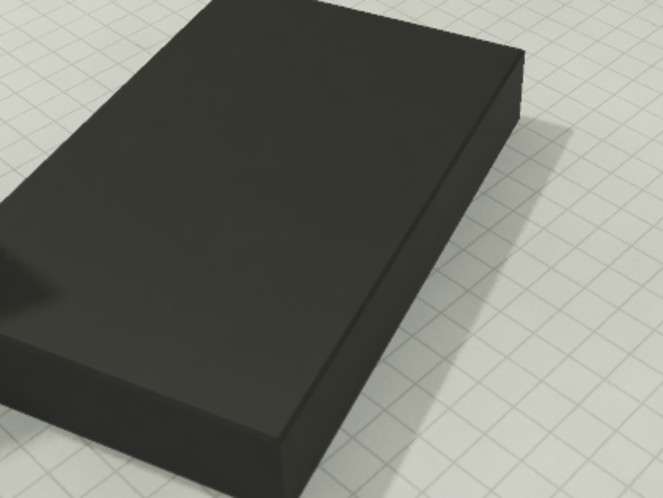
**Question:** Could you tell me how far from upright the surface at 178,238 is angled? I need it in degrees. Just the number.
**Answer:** 90

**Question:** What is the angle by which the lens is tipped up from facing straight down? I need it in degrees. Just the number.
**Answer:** 46

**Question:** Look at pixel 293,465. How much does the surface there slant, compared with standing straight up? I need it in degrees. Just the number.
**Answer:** 0

